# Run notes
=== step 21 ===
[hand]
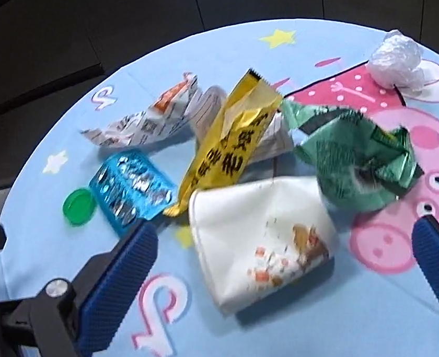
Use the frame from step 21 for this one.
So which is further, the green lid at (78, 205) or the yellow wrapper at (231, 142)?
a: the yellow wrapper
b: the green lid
b
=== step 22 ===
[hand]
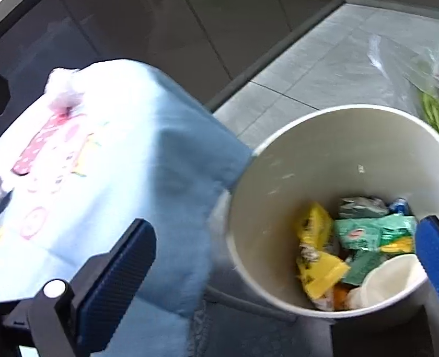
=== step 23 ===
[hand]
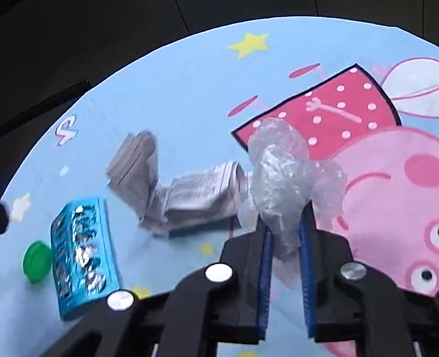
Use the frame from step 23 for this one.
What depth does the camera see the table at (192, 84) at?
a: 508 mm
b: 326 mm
b
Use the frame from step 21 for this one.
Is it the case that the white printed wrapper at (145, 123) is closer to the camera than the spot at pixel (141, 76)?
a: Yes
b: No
a
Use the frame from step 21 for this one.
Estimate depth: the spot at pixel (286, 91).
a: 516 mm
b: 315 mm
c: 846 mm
b
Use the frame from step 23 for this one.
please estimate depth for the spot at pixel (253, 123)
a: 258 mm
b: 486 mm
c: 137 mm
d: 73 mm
a
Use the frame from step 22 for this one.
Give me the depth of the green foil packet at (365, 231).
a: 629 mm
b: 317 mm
b
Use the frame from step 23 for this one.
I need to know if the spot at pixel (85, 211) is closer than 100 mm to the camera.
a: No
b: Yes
a
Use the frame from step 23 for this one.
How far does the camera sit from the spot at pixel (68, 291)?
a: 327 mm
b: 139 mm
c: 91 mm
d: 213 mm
d
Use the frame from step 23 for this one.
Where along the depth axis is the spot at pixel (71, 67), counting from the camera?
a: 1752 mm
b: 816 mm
b
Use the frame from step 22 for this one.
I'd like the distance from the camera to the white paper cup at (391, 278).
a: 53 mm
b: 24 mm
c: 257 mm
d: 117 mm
c
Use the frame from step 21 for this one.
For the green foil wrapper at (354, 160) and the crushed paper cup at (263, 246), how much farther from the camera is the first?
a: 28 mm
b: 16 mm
a
